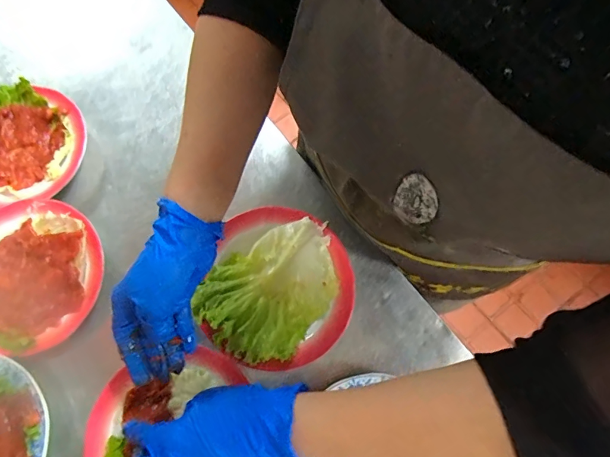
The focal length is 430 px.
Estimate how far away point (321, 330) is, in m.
0.439
